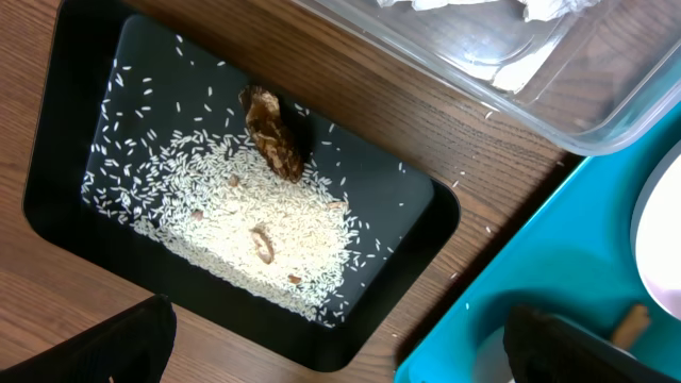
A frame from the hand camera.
Q: Where along the depth axis is the spot at pixel [36, 321], counting from the camera? Report lengths in cm. Reply in plain English.
A: 35.5 centimeters from the camera.
Q: At what distance from the camera does the spot at pixel [551, 63] appear? Report lengths in cm. Reply in plain English.
A: The spot at pixel [551, 63] sits about 21.9 centimeters away.
Q: distance the spot at pixel [551, 63] and the spot at pixel [194, 169]
Report lengths in cm. Reply in plain English.
A: Around 26.3 centimeters, point to point.
Q: what is distance of the spot at pixel [343, 319] to the camera
Report lengths in cm. Reply in plain English.
A: Roughly 30.8 centimeters.
Q: Depth to the spot at pixel [199, 162], please. Report lengths in cm. Reply in plain English.
A: Its depth is about 26.7 centimeters.
Q: Let me know the depth of the spot at pixel [194, 169]. Report lengths in cm. Reply in plain English.
A: It's roughly 27.0 centimeters from the lens.
Q: Say how far the spot at pixel [36, 321] is from the spot at pixel [461, 210]. Report lengths in cm. Reply in plain English.
A: Around 43.5 centimeters.
Q: Where along the depth axis is the spot at pixel [221, 220], counting from the camera? Report lengths in cm. Reply in plain English.
A: The depth is 28.3 centimeters.
